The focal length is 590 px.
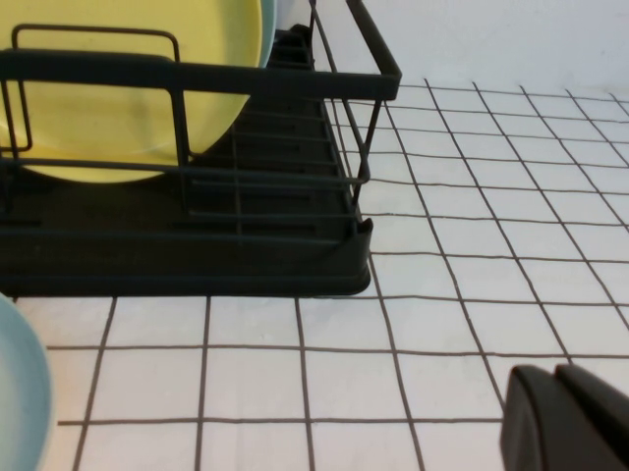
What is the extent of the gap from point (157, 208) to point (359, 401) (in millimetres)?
160

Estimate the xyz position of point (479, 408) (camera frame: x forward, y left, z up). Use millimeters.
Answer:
(288, -83, -80)

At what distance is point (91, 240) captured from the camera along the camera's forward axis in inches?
12.60

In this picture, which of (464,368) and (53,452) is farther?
(464,368)

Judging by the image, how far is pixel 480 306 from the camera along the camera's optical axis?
0.341 metres

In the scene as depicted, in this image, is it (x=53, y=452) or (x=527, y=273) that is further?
(x=527, y=273)

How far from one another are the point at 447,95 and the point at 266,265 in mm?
307

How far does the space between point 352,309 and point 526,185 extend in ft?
0.667

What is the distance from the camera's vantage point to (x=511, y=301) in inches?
13.73

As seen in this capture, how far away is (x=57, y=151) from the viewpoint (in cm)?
35.9

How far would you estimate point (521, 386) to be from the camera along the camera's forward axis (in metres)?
0.106

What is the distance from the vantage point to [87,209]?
0.338 meters

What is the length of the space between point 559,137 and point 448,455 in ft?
1.130

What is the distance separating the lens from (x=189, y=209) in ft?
1.132

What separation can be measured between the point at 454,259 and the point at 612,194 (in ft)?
0.563

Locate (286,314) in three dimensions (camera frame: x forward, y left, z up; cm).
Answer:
(31.4, 1.1, -3.8)

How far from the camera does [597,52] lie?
22.49 inches

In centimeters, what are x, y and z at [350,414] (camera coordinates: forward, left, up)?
(27.4, -2.0, -8.0)

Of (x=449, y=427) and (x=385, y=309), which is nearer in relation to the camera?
(x=449, y=427)

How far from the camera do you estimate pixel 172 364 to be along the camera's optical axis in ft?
0.923

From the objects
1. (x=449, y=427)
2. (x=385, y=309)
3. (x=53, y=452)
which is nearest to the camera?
(x=53, y=452)

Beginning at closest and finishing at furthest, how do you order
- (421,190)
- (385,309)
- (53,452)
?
(53,452), (385,309), (421,190)

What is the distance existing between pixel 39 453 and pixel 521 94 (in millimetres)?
507
